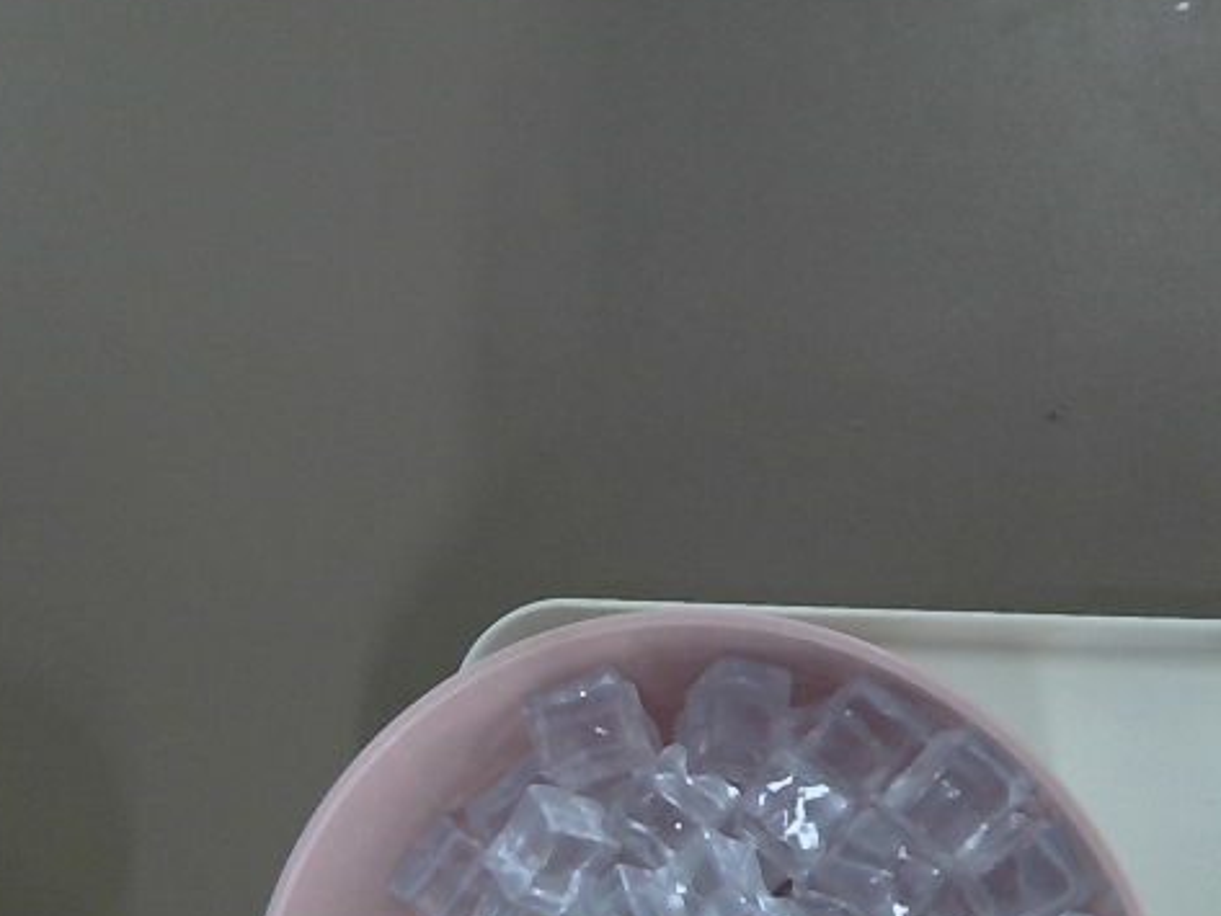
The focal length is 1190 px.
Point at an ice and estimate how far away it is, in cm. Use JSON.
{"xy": [595, 734], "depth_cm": 29.1}
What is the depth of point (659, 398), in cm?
35.9
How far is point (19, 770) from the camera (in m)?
0.386
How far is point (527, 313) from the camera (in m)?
0.366
